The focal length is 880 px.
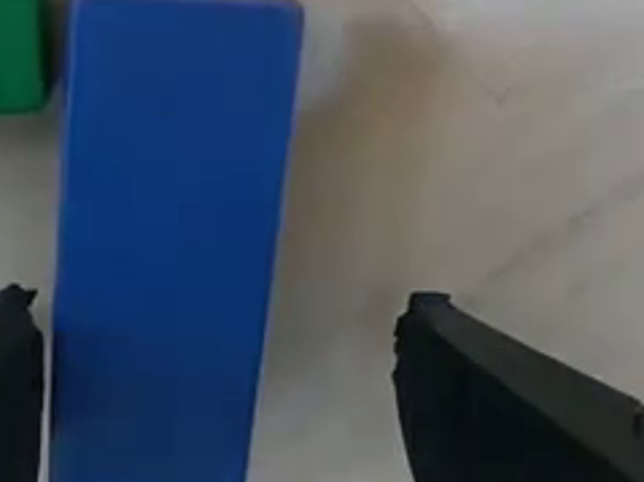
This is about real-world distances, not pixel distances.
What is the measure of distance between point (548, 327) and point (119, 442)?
0.189 feet

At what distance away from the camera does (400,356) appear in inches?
4.23

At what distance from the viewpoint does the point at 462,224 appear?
0.376 ft

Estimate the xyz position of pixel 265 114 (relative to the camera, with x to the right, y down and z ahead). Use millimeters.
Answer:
(-6, -13, 90)

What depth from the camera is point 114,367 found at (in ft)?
0.320

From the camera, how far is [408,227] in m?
0.114

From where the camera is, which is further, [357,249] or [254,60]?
[357,249]

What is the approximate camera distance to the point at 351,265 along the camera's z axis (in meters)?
0.114

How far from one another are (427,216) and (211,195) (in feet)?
0.106

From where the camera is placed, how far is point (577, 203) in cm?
11.6

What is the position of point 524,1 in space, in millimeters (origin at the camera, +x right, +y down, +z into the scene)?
(23, -28, 105)

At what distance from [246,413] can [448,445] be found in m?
0.022

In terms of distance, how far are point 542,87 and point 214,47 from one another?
43 mm

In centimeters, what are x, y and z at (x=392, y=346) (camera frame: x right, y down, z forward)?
(0.8, 1.4, 11.9)

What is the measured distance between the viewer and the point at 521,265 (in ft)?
0.388

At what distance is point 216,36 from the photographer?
0.086 m

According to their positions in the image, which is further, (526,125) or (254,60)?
(526,125)

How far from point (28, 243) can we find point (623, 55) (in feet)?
0.246

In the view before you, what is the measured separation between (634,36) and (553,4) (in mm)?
11

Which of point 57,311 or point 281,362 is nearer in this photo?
point 57,311

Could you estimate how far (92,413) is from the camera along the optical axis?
99mm
